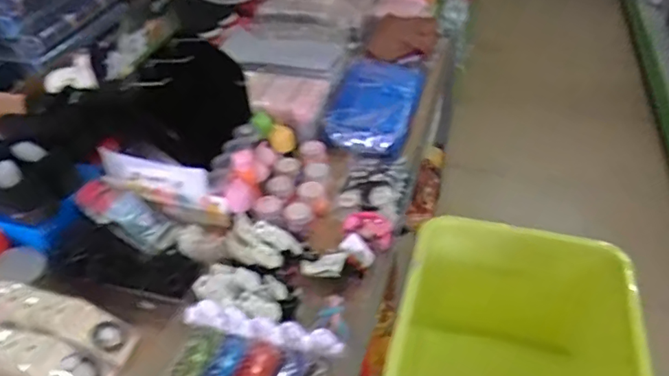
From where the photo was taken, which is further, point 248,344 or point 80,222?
point 80,222

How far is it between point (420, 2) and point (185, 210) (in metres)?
1.519

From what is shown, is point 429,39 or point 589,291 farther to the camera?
point 429,39

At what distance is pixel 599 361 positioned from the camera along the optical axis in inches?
48.35

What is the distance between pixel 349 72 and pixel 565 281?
83.2 centimetres

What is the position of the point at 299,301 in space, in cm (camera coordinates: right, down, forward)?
(-6.5, 21.5, 101.9)

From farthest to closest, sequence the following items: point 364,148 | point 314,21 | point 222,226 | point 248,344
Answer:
point 314,21 > point 364,148 > point 222,226 > point 248,344

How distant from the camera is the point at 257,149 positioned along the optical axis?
1.283 m

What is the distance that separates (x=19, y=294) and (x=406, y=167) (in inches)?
32.98

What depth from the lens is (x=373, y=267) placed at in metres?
1.065

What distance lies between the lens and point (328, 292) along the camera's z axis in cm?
103.1

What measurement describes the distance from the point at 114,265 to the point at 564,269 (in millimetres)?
922

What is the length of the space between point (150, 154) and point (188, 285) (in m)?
0.301

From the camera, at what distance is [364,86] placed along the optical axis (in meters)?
1.512

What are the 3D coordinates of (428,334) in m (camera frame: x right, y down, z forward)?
(0.222, 0.346, 1.264)

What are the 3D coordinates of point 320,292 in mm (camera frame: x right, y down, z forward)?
(-27, 201, 1032)

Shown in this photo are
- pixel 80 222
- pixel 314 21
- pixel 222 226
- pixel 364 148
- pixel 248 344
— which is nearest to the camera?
pixel 248 344

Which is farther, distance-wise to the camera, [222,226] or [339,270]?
[222,226]

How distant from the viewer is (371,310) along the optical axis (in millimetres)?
1046

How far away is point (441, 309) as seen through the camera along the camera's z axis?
48.33 inches

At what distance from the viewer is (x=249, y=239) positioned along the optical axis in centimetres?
109.2

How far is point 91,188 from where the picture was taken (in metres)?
1.185

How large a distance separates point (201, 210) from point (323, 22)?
3.248 feet
